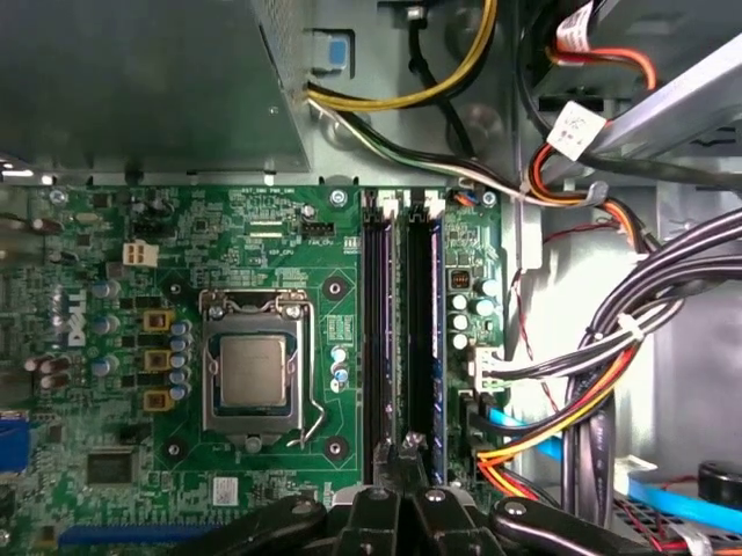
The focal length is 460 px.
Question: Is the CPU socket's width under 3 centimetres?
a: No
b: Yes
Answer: a

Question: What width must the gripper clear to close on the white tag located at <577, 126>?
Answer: 1.3 centimetres

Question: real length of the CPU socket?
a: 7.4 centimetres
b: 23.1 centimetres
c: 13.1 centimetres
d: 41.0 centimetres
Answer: a

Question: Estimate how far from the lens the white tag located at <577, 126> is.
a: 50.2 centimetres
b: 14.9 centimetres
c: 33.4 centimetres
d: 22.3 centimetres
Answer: b

